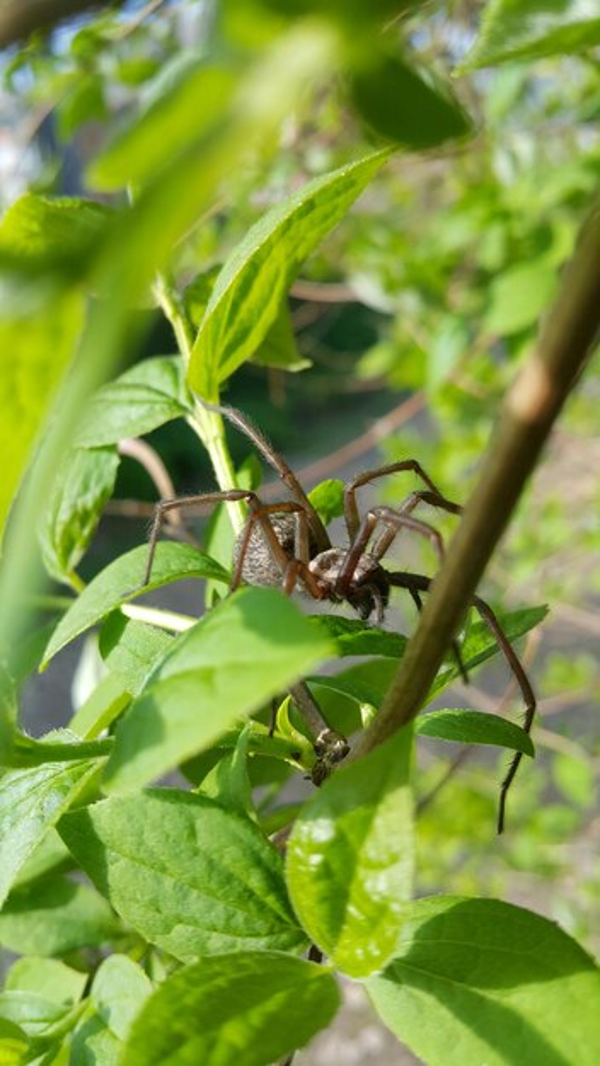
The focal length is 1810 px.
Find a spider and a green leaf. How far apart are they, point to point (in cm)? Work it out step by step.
Spider: at (338, 569), depth ≈ 26.8 cm
Green leaf: at (184, 872), depth ≈ 19.1 cm
Offset across the image ≈ 3.5 cm
Depth offset = 26.8 - 19.1 = 7.7 cm
Distance = √(offset across the image² + depth offset²) = √(3.5² + 7.7²) = 8.5 cm
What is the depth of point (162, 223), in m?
0.126
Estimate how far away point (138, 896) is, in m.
0.193
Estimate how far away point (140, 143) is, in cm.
12.7
